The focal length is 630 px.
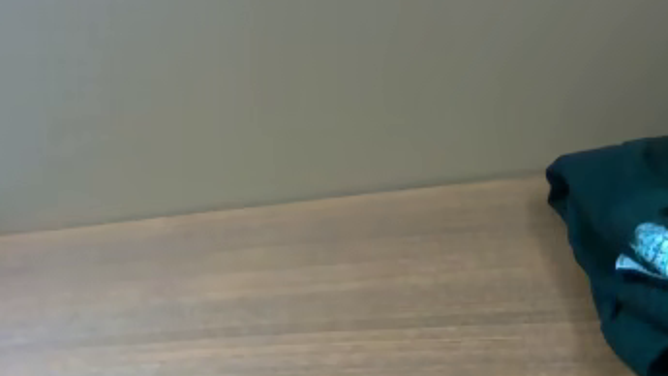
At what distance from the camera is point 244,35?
0.59 meters

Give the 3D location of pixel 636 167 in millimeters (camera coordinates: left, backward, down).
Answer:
(-223, -444, -15)

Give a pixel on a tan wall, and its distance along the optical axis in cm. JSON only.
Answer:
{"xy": [359, 16], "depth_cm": 56.4}

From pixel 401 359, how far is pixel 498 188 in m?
0.25

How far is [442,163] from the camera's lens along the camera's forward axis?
2.034ft

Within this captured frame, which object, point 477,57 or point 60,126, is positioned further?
point 60,126

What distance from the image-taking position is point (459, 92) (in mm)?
579

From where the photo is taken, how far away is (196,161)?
67.5 cm

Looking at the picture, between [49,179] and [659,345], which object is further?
[49,179]

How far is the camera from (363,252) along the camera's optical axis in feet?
1.77

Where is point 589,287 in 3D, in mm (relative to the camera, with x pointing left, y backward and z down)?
(-179, -420, 69)

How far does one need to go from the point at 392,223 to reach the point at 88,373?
275 mm

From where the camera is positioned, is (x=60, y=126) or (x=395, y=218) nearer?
(x=395, y=218)

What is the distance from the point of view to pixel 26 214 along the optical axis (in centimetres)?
75.7

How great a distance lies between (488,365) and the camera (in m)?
0.37

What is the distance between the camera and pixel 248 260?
577 mm

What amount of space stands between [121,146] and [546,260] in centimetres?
45.3

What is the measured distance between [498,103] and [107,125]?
0.40 metres
